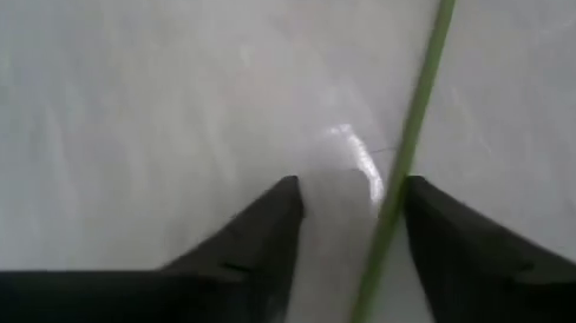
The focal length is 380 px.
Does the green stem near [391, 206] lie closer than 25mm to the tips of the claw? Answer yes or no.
Yes.
